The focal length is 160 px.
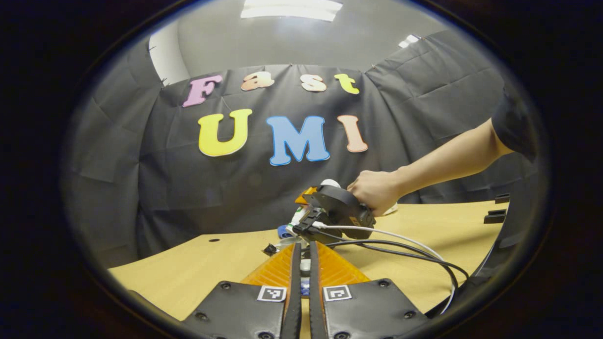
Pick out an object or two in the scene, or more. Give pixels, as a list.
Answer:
- teapot lid [305,266]
- wooden table [184,270]

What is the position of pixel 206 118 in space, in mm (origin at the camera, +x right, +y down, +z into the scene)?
(-634, -389, 865)

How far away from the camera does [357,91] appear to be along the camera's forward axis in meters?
1.12

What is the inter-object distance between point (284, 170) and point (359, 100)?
0.88 metres

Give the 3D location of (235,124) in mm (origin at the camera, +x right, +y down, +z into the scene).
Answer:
(-409, -323, 892)

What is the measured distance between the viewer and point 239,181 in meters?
0.84

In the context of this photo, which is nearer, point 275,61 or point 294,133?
point 294,133

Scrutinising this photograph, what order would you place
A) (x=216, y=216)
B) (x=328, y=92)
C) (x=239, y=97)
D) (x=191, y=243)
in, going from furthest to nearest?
1. (x=328, y=92)
2. (x=239, y=97)
3. (x=216, y=216)
4. (x=191, y=243)

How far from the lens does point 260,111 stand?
942 millimetres

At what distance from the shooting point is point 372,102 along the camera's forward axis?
1.08 m

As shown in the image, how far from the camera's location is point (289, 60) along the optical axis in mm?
1146

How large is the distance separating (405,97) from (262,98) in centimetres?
99.2

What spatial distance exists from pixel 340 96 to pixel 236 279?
132.3 centimetres

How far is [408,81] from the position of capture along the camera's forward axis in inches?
28.26

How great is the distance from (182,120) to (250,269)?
3.658ft

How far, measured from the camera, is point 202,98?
896mm

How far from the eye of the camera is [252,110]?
0.93m

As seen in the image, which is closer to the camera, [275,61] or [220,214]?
[220,214]
